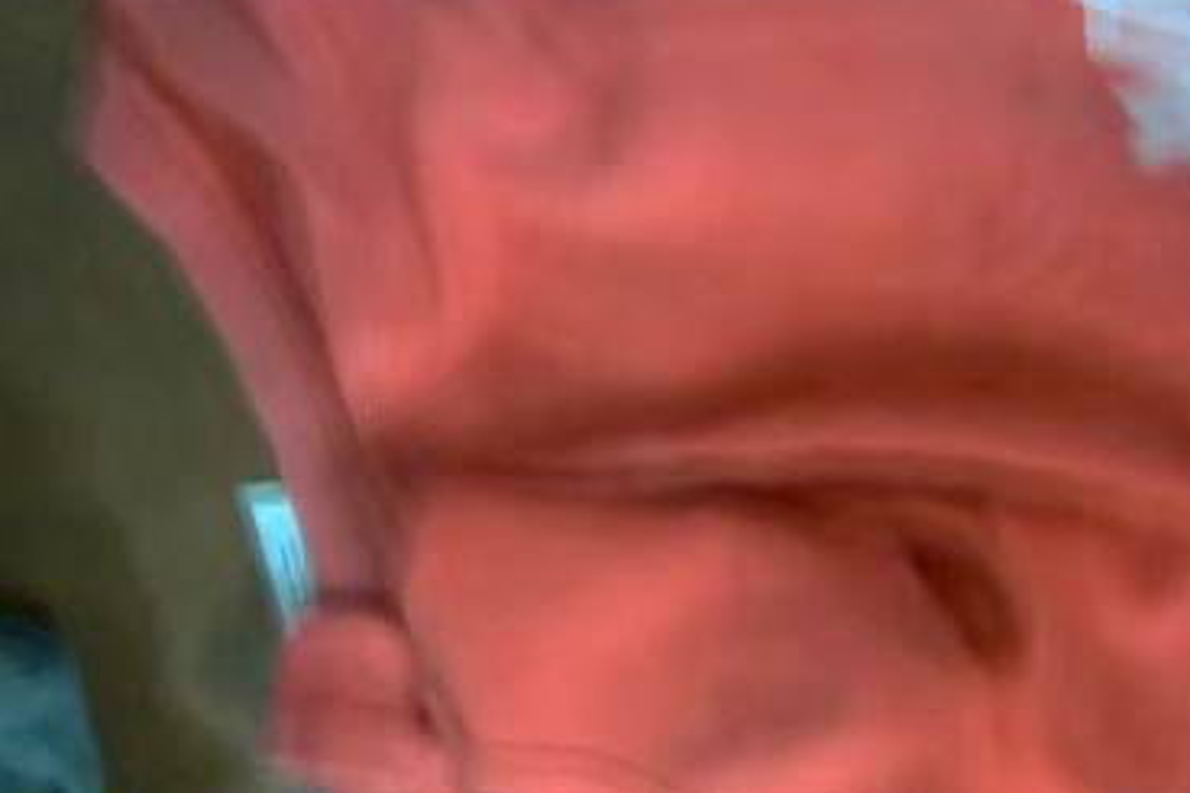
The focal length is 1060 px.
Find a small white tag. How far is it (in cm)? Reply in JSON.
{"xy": [276, 529], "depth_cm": 23.0}
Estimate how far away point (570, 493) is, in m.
0.197
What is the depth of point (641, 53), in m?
0.190
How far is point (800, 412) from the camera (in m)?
0.201
